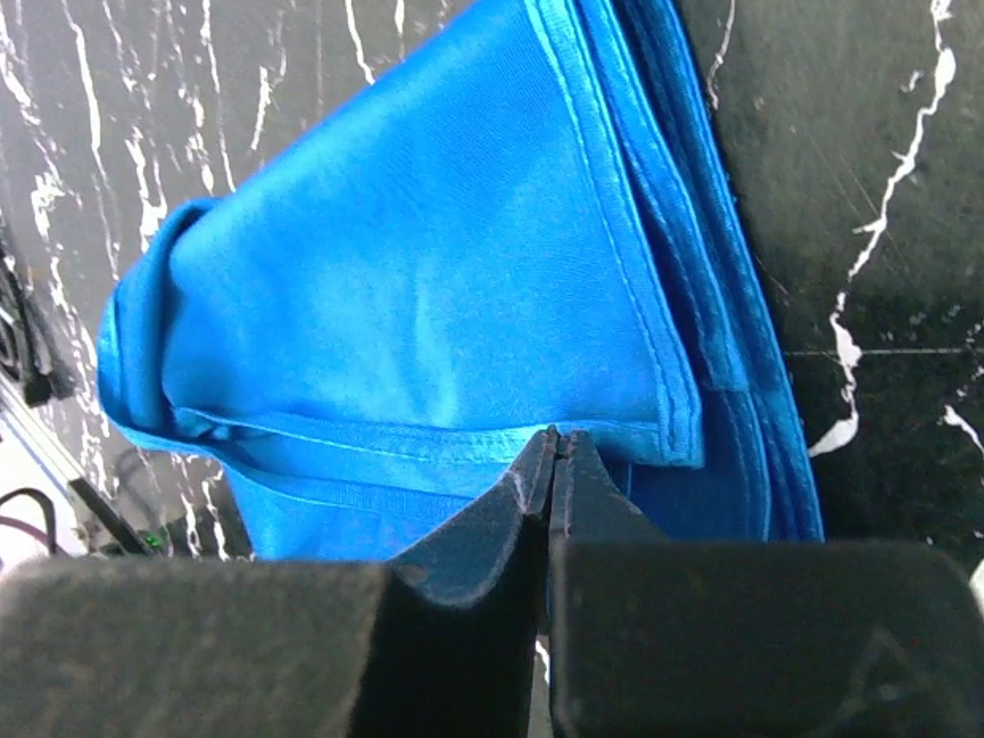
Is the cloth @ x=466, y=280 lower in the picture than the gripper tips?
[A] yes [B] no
B
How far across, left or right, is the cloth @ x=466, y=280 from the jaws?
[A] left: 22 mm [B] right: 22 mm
A
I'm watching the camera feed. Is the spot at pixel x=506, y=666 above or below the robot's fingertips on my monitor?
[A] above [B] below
B
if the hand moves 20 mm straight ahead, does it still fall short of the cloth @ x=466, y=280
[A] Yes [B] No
A
